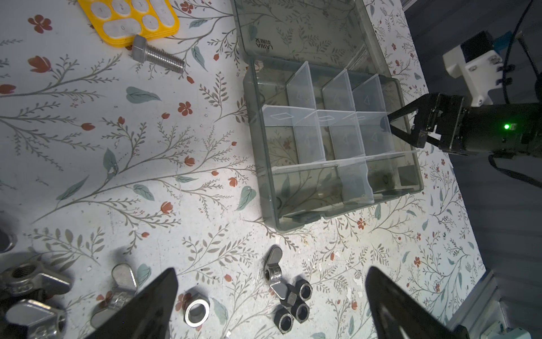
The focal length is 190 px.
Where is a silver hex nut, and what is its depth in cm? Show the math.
Pixel: (197, 310)
Endpoints: (184, 308), (209, 310)
Size in the image = sqrt((209 - 184)^2 + (310 - 308)^2) = 25 px
True size: about 2.4 cm
Depth = focal length * true size / size in the image = 190 * 2.4 / 25 = 18.2 cm
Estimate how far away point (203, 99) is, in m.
0.241
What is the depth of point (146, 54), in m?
0.211
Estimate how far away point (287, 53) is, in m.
0.312
